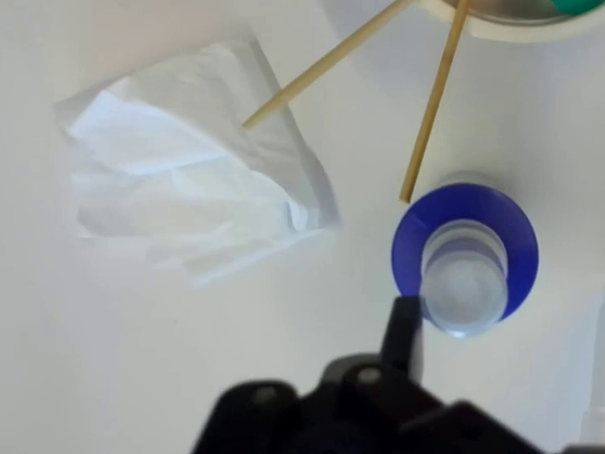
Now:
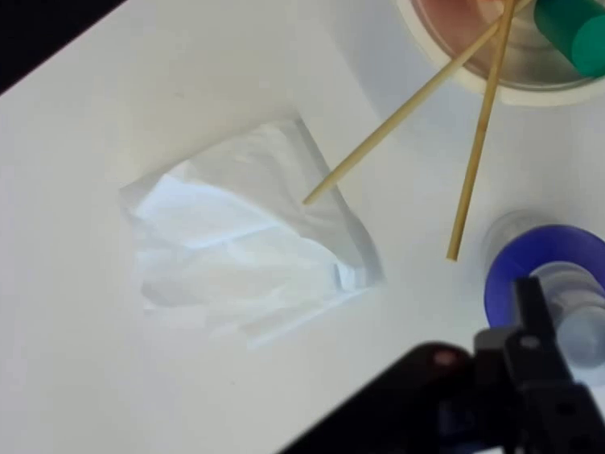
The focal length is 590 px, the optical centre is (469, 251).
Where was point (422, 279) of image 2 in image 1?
[380, 224]
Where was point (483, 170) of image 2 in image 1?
[451, 111]
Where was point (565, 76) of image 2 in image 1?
[542, 12]
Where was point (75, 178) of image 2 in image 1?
[6, 90]
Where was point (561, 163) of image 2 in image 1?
[533, 109]
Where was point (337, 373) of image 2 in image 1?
[286, 317]
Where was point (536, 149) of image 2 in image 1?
[508, 92]
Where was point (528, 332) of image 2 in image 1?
on the gripper
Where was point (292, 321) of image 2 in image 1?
[240, 259]
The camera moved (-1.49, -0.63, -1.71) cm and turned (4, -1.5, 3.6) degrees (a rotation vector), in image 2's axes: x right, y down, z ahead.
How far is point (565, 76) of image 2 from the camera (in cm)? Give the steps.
In image 1: (542, 12)
Lens distortion: small
With the camera's turn undone = (542, 12) rotated by (-4, 1.5, -3.6) degrees = (542, 54)
Shift in x = 542 − 565 = -23 px
Pixels from centre = 542 − 469 = 73 px
Depth = (focal length × move right − pixels from centre × move ahead) / shift = (590 × (-1.49) − 73 × (-1.71)) / (-23) = (-879.1 − (-124.83)) / (-23) = -754.27 / (-23) = 32.8 cm
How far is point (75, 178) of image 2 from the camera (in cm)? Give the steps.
In image 1: (6, 90)
Lens distortion: small
With the camera's turn undone = (6, 90) rotated by (-4, 1.5, -3.6) degrees = (29, 164)
Shift in x = 29 − 75 = -46 px
Pixels from centre = 29 − 469 = -440 px
Depth = (focal length × move right − pixels from centre × move ahead) / shift = (590 × (-1.49) − (-440) × (-1.71)) / (-46) = (-879.1 − 752.4) / (-46) = -1631.5 / (-46) = 35.5 cm
